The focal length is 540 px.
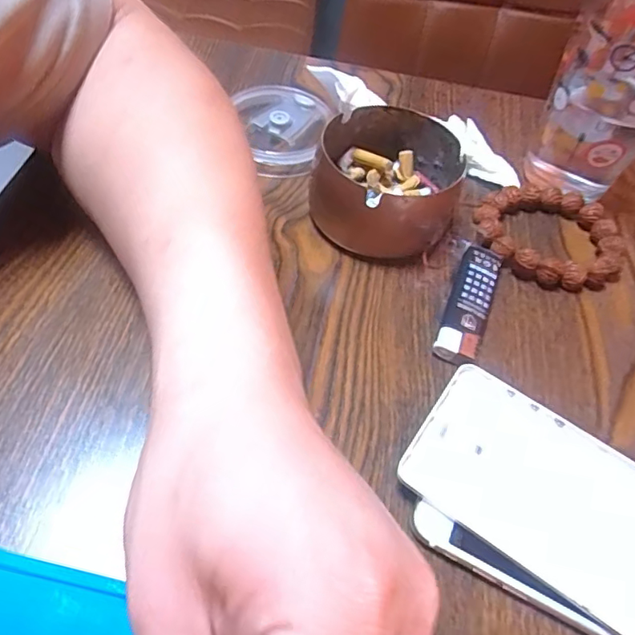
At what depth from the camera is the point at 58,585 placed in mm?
198

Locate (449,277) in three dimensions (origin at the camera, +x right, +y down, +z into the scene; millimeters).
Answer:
(77, -24, 316)

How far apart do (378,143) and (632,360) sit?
19.6 cm

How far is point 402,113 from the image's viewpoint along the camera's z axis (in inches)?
13.07

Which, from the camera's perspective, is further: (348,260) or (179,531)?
(348,260)

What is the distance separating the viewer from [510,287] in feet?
1.052

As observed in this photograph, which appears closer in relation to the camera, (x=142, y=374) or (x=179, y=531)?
(x=179, y=531)

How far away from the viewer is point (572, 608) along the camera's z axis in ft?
0.688

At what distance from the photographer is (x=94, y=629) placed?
193 millimetres

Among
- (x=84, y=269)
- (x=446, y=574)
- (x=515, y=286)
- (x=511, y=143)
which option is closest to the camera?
(x=446, y=574)

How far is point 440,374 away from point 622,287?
0.142 meters

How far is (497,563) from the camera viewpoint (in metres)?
0.216

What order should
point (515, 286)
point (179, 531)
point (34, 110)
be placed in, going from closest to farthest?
point (179, 531)
point (34, 110)
point (515, 286)

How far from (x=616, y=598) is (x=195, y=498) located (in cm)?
19.2

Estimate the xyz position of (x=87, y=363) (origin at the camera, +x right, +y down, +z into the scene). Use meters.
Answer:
(-0.112, 0.022, 0.257)

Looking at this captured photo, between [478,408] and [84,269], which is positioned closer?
[478,408]

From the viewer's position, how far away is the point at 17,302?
0.273 meters

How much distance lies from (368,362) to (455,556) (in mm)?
99

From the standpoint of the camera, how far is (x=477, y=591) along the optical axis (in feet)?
0.714

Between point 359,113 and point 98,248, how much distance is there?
17.7 centimetres

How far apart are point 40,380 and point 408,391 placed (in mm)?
177

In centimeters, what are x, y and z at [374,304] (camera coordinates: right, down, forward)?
(3.2, -0.7, 30.2)

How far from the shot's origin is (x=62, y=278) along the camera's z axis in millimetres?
285
